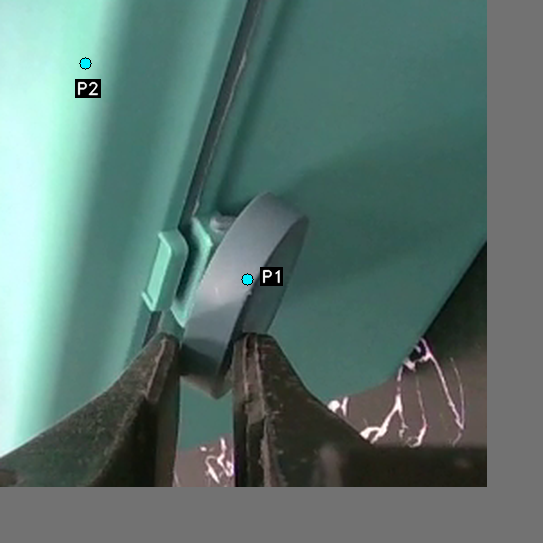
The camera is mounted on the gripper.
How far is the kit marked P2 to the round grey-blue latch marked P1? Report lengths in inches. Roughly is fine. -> ~2 inches.
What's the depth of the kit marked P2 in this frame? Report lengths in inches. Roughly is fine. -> ~5 inches.
